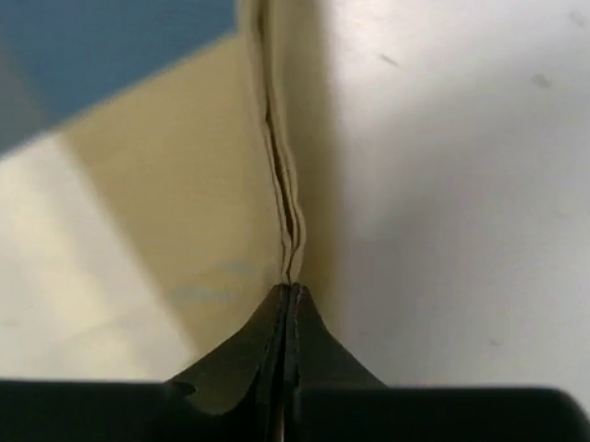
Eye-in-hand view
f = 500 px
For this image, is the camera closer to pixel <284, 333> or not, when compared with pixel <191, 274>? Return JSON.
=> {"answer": true}
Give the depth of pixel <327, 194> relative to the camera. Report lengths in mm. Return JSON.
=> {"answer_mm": 183}
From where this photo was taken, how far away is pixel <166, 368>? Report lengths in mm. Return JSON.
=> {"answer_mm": 205}
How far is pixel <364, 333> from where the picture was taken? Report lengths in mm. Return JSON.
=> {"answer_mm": 194}
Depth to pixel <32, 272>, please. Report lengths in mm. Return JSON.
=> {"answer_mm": 199}
